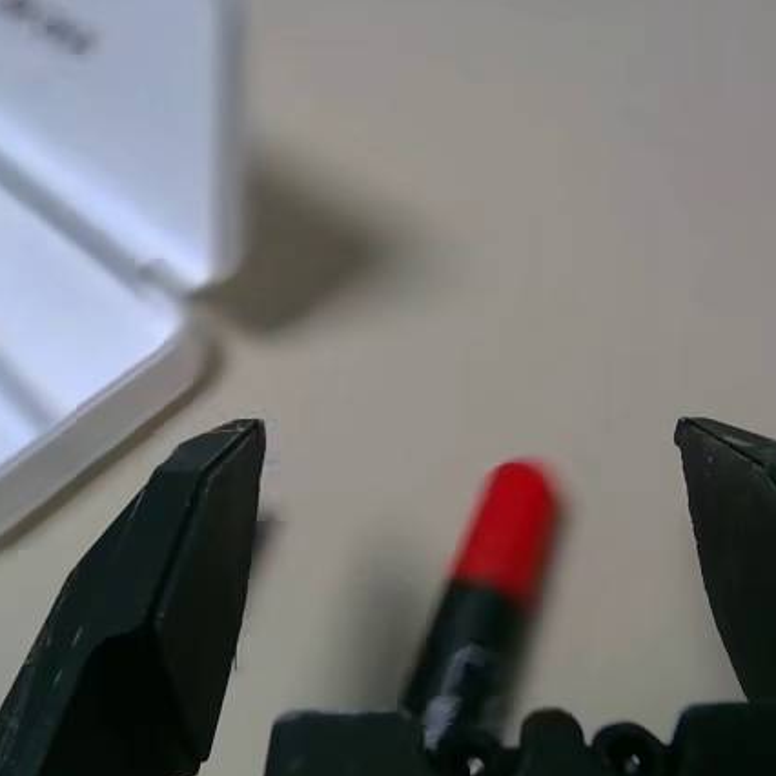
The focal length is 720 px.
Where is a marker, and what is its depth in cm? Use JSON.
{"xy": [496, 576], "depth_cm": 14.2}
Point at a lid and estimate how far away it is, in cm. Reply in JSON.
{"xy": [84, 77], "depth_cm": 20.3}
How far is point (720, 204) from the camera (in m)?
0.222
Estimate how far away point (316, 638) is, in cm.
15.1
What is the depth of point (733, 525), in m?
0.101
